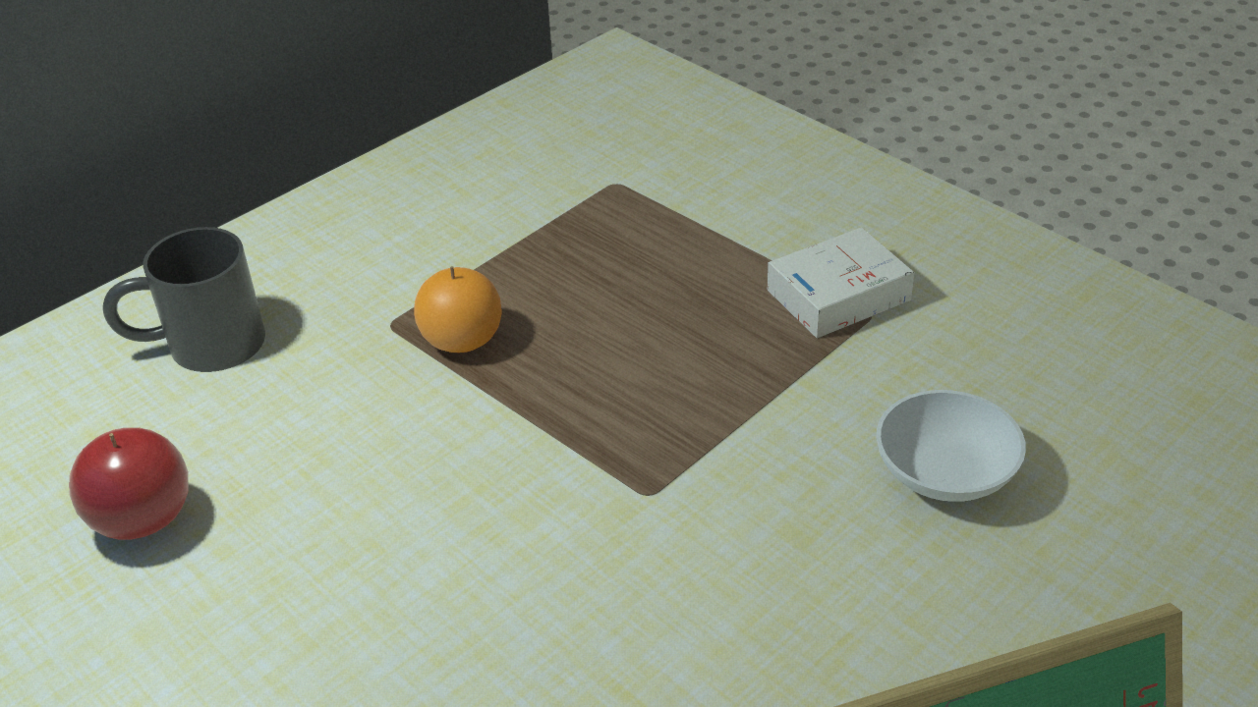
Q: the depth at the bowl seen at (950, 445)? Round it. Write numbers in words.
A: Ninety-eight centimetres.
Q: Depth reading at the spot at pixel (179, 333)? Round it. Write numbers in words.
A: One hundred five centimetres.
Q: Distance of the box seen at (839, 282) from the lens? Round it. Write numbers in words.
A: One hundred eight centimetres.
Q: Would the mug seen at (199, 310) be more than 200 centimetres from the camera in this shot?
A: No.
